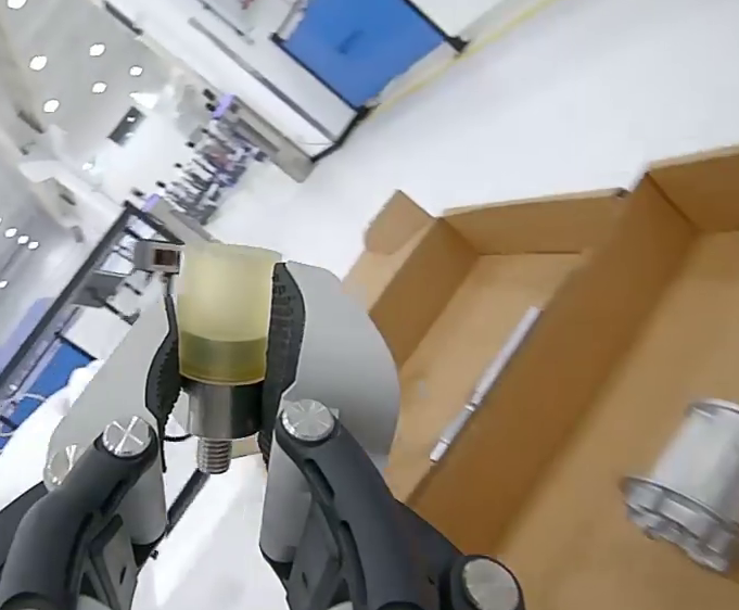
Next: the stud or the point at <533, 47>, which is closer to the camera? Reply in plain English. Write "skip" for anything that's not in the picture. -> The stud is the nearer one.
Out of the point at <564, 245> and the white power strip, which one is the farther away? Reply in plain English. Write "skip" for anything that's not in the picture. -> skip
